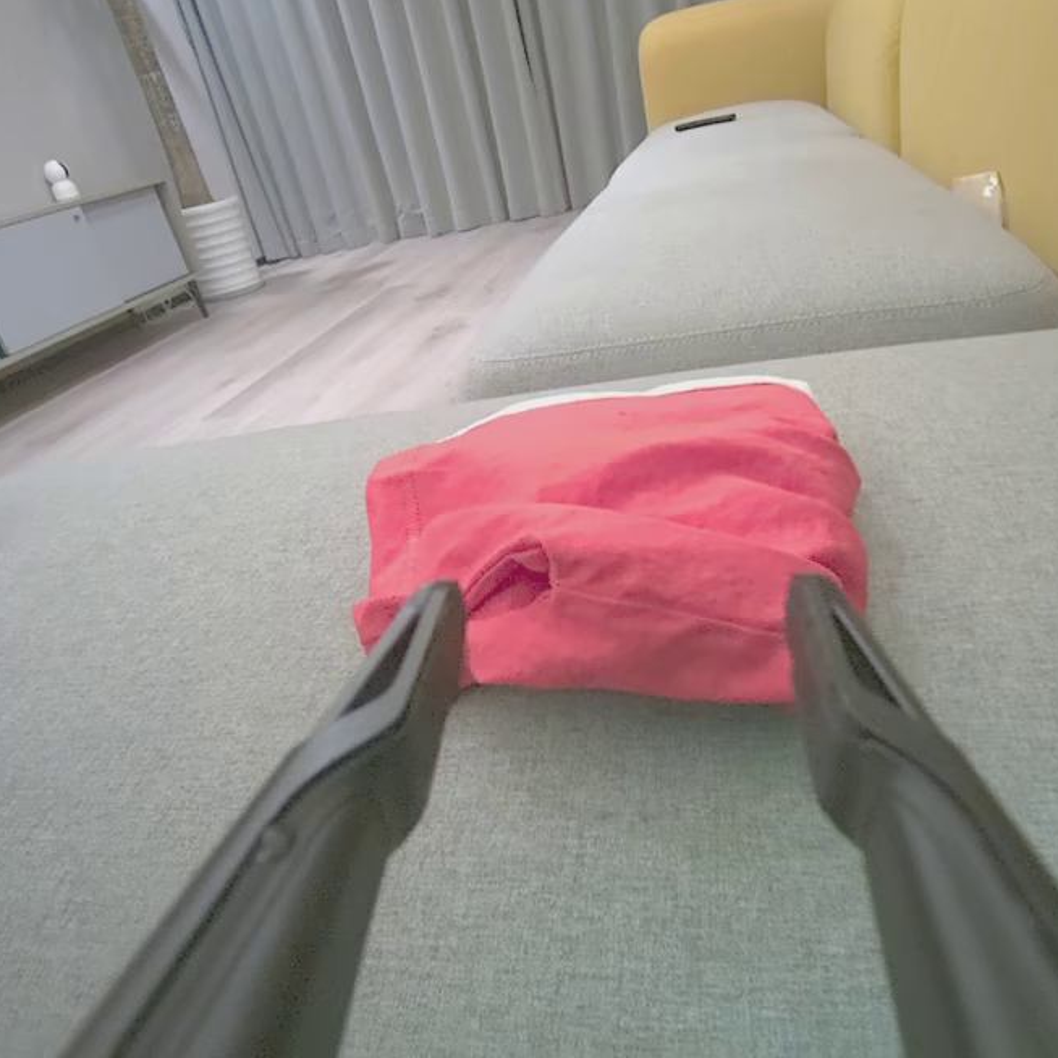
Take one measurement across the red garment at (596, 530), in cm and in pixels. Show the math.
Physical size ≈ 16.9 cm
Endpoints: (368, 513), (862, 550)
Size in the image = √((862 - 368)² + (550 - 513)²) = 495 px
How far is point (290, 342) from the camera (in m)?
2.479
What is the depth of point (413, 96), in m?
3.637
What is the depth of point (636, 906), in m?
0.191
